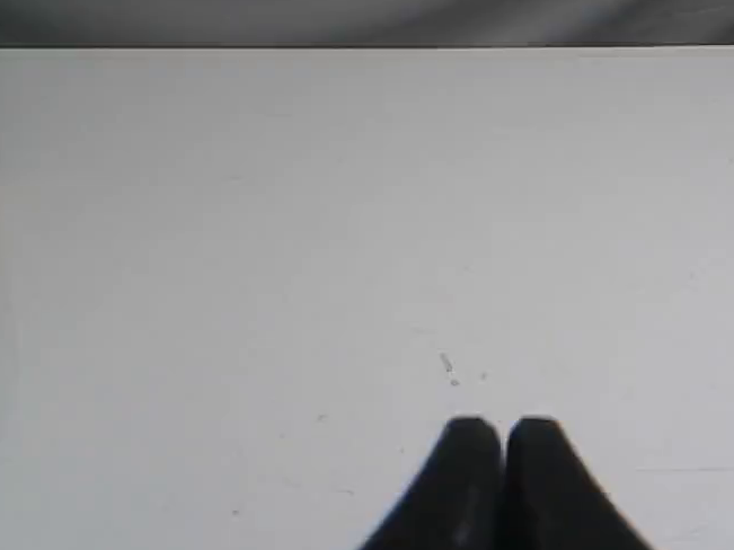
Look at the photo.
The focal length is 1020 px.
The z-distance from the camera to the spot at pixel [371, 175] is 50.5 centimetres.
The vector from the spot at pixel [371, 175] to the spot at pixel [691, 182] has a length of 15.8 centimetres.
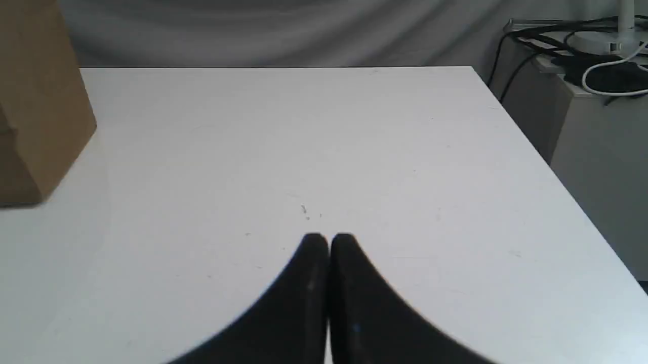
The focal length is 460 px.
The z-distance from the camera to the spot at pixel [513, 348] is 28.1 centimetres.
The vector from the spot at pixel [513, 348] to the spot at pixel [212, 39] has a length of 90.4 centimetres.
